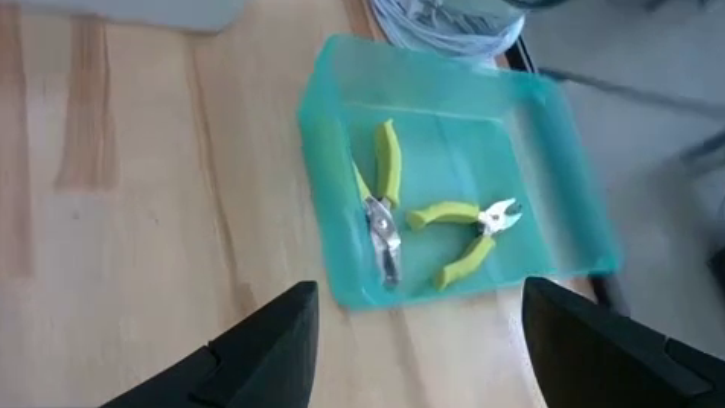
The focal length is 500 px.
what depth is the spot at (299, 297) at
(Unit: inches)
3.8 inches.
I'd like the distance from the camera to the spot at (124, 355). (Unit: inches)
10.3 inches.
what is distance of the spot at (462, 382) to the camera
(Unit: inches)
14.2 inches.
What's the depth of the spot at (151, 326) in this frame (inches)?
10.8 inches.
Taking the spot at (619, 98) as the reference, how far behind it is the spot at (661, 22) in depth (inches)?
29.3 inches.
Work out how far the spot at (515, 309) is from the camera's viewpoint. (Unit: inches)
16.4 inches.
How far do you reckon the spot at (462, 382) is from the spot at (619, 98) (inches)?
103.0 inches.
